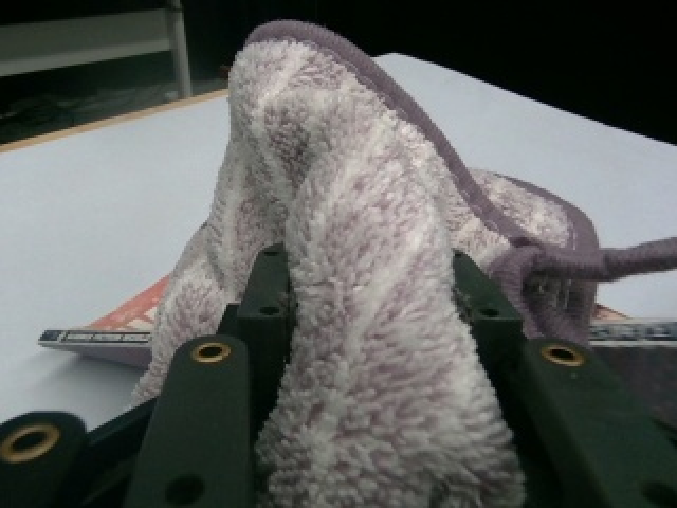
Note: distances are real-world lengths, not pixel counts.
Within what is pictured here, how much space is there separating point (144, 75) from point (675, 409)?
2197 mm

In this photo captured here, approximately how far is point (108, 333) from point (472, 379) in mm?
165

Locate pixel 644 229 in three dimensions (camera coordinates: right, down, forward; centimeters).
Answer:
(21.2, -1.7, 32.9)

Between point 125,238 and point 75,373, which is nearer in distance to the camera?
point 75,373

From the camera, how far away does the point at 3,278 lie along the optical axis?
9.07 inches

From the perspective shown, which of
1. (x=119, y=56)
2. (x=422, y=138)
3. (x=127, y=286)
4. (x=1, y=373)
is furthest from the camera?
(x=119, y=56)

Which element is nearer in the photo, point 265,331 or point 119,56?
point 265,331

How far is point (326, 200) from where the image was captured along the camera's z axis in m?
0.084

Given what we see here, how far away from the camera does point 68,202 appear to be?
287 millimetres

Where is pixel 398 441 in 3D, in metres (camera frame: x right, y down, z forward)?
(0.008, 0.026, 0.063)

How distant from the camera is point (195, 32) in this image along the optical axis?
1.993 m

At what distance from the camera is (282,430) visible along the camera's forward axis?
0.066m

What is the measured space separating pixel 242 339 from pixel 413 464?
0.104 feet

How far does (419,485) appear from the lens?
0.063m

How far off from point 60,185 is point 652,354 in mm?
332

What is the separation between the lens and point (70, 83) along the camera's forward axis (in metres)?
1.798

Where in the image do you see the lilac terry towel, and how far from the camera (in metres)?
(362,212), 0.080 metres

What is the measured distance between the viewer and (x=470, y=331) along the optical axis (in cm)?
7.4
